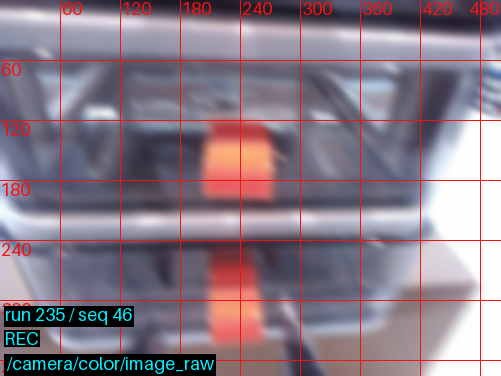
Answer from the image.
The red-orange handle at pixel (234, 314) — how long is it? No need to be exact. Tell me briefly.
The length of the red-orange handle at pixel (234, 314) is about 3 centimeters.
